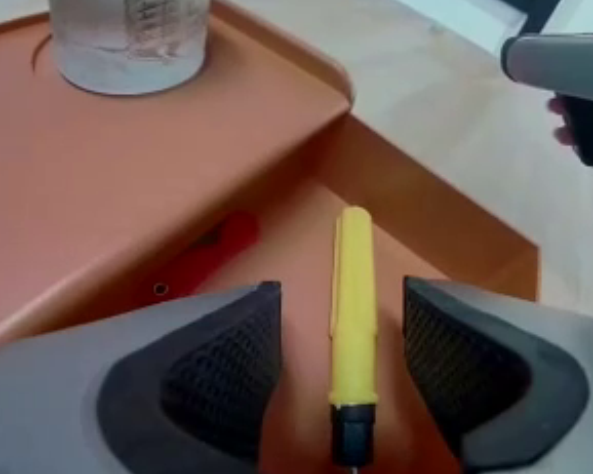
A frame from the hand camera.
Between pixel (448,292) and pixel (557,144), what's the distance? Measure in inches. Round it.
about 17 inches
Point to the box. Answer 'N/A' if you can't see it.
(460,220)
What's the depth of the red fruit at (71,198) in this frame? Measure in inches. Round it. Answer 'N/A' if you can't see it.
N/A
